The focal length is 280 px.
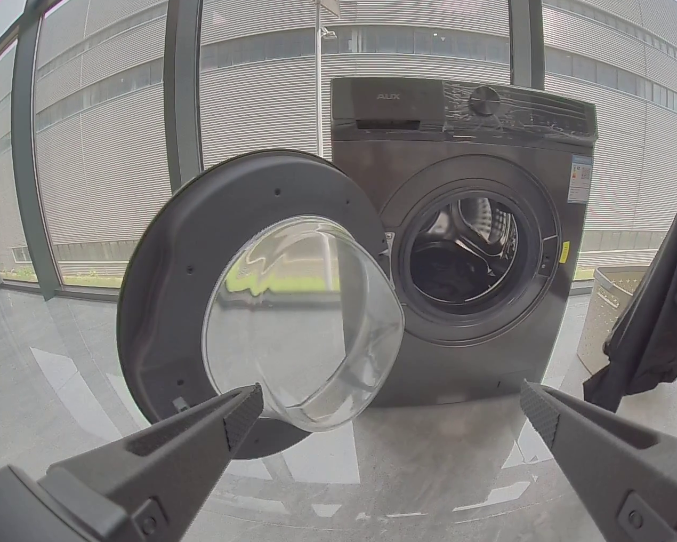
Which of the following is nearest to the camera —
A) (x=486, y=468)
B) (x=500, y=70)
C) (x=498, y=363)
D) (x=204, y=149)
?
(x=486, y=468)

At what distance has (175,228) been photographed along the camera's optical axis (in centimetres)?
24.9

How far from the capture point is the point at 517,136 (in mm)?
443

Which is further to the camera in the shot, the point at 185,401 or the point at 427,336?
the point at 427,336

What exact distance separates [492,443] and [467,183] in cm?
66.7

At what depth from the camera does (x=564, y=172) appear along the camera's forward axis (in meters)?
0.46

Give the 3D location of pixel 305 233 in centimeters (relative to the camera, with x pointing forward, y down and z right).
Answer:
(36.0, -4.8, -4.3)

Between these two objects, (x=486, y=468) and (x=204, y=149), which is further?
(x=204, y=149)

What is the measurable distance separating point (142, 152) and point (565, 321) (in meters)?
2.14

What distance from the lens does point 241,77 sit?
1.04 m

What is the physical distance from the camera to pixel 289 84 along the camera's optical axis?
1.04 meters

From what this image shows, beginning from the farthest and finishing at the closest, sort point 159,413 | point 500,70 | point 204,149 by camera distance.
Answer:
point 204,149 > point 500,70 > point 159,413

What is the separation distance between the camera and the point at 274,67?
3.333 ft

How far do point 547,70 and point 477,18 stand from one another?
38.3cm

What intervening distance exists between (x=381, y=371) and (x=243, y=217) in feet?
1.01

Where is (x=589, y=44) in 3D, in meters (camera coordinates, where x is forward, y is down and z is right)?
(0.695, -1.051, 1.125)

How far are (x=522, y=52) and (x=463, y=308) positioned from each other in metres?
1.08

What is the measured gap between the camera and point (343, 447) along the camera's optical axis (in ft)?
2.22

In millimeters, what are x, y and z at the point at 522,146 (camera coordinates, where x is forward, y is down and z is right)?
(451, -252, 368)

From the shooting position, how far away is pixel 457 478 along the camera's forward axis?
1.778ft

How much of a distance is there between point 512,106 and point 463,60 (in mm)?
749

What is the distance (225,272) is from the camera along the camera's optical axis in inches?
11.70

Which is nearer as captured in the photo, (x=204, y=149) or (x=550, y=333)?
(x=550, y=333)
